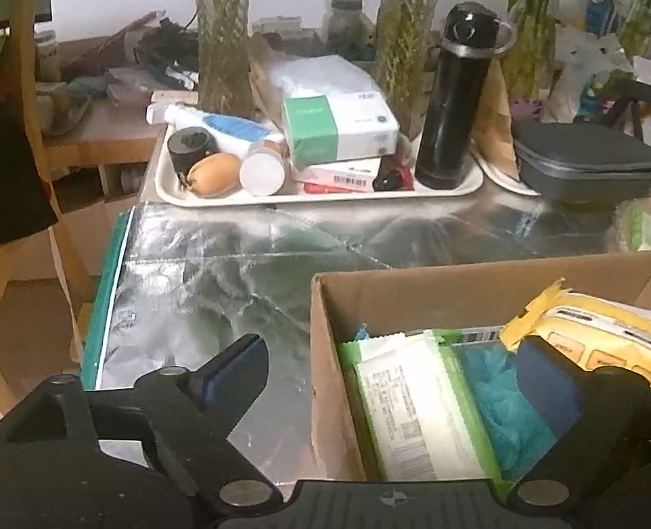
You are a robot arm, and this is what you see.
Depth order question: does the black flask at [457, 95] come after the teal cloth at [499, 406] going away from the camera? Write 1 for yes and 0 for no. 1
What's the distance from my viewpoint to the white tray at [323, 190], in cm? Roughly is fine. 61 cm
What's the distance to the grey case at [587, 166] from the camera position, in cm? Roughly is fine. 56 cm
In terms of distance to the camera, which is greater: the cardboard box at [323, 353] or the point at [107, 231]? The point at [107, 231]
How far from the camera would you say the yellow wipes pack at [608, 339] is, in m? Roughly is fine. 0.22 m
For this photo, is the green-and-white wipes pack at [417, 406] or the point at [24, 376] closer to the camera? The green-and-white wipes pack at [417, 406]
